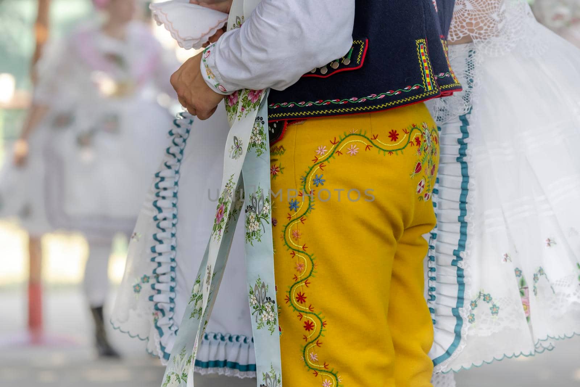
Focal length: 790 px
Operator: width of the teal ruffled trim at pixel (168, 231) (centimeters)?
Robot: about 4.2cm
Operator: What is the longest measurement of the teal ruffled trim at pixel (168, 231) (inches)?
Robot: about 23.5in
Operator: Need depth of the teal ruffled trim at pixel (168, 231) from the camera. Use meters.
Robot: about 1.907m
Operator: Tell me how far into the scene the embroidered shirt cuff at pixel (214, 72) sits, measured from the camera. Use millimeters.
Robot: about 1545mm
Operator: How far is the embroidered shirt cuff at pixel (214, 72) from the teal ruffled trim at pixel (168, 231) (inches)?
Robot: about 20.1in
